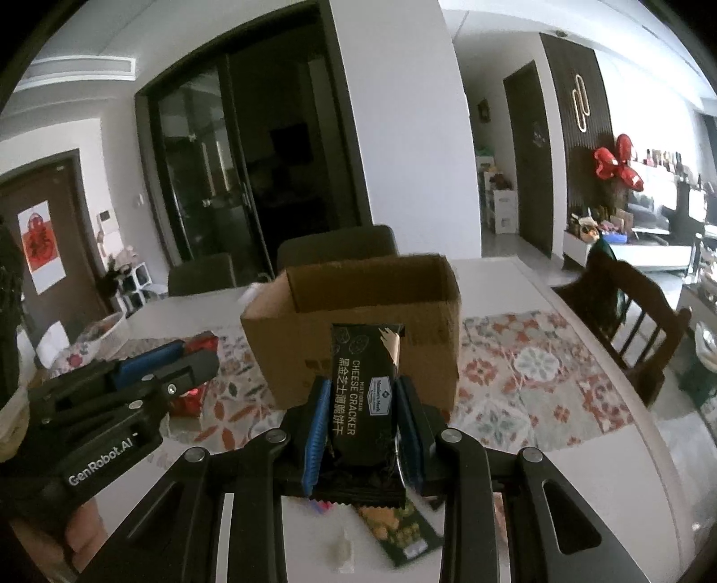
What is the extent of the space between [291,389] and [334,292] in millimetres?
155

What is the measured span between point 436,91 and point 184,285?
1.484m

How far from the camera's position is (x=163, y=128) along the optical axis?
1.288 metres

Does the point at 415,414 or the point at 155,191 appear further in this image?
the point at 155,191

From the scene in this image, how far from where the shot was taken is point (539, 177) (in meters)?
2.277

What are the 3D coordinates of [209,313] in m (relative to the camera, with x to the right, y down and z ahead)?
(-0.442, 0.015, 0.709)

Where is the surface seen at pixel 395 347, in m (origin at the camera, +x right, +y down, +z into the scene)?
(0.015, 0.018, 0.131)

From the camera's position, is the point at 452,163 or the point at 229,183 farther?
the point at 229,183

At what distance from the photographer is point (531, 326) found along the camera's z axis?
41.4 centimetres

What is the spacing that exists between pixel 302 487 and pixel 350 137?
148.4 centimetres

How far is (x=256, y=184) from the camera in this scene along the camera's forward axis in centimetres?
152.6

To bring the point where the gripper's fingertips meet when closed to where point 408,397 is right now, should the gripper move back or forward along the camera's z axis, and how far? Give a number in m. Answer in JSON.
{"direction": "back", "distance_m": 0.028}

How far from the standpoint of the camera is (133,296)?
5.390ft

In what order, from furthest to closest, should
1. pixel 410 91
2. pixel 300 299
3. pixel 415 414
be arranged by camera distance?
1. pixel 410 91
2. pixel 300 299
3. pixel 415 414

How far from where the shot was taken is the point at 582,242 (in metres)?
1.664

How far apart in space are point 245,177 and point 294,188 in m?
0.328

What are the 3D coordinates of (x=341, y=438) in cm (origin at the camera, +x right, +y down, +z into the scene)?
(-0.9, 5.3, 10.3)

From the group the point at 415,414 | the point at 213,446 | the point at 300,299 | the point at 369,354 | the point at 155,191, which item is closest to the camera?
the point at 415,414

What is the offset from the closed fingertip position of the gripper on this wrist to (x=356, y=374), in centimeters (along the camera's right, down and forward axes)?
(-0.4, -0.7, -0.6)

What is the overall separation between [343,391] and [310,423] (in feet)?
0.111

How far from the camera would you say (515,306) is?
479 mm

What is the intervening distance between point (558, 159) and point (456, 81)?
4.994 ft

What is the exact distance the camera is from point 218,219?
1.642 meters

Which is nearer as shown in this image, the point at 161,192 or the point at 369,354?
the point at 369,354

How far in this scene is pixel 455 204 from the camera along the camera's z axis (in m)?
1.348

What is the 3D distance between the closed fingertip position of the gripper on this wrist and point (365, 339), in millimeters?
22

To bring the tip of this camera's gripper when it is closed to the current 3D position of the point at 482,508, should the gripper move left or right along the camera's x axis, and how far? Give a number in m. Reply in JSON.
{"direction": "right", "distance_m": 0.027}
